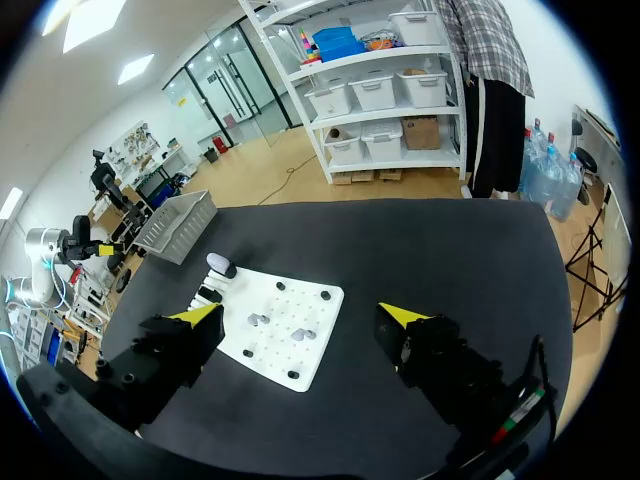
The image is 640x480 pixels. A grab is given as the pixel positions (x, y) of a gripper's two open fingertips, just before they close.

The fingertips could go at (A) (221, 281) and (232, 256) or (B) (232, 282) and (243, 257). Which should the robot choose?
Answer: A

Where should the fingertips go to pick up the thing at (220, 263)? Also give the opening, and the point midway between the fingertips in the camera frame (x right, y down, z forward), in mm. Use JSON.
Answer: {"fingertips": [[218, 279], [228, 257]], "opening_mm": 49, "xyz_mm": [-158, 66, 376]}

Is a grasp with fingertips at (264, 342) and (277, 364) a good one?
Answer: No

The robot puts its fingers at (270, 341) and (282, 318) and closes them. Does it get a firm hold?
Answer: No

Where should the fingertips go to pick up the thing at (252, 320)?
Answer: [[255, 333], [267, 311]]

